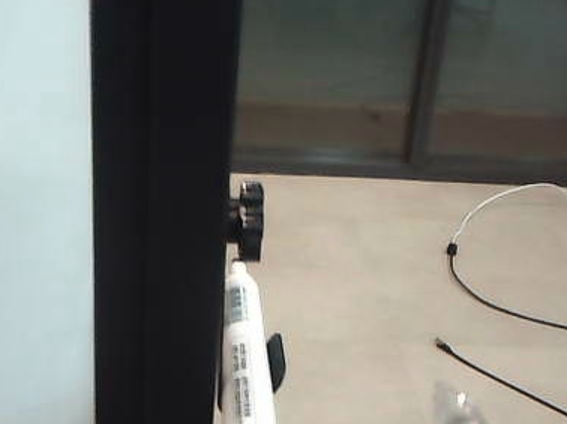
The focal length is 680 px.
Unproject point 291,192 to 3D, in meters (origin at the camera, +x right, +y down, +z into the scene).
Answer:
(0.027, -0.064, 2.244)

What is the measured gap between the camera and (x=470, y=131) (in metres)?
2.37

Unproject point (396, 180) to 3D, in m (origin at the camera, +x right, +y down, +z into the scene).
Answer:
(0.395, -0.111, 2.412)

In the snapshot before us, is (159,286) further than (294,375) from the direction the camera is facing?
No

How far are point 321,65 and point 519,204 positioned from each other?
0.82 m

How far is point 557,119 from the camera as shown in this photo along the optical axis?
2.39m

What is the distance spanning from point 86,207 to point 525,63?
7.602ft

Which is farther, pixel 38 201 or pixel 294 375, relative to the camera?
pixel 294 375

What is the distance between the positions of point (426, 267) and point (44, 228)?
179.2 centimetres

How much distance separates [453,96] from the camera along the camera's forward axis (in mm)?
2305

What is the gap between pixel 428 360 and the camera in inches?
61.22

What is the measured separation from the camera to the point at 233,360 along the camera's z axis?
0.20 metres

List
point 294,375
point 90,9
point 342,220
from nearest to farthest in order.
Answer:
point 90,9 → point 294,375 → point 342,220

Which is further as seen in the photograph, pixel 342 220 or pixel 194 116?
pixel 342 220

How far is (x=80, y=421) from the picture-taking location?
0.21 metres

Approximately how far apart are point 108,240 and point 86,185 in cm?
1.6

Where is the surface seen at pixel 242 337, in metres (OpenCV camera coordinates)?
(-0.013, 0.039, 0.214)

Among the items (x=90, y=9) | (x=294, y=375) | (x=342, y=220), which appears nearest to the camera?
(x=90, y=9)

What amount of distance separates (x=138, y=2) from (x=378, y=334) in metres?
1.53

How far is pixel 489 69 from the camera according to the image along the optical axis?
227.4cm

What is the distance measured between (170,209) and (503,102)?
233.0 centimetres

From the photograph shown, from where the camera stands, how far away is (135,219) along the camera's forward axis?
0.572ft

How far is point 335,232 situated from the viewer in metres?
2.03
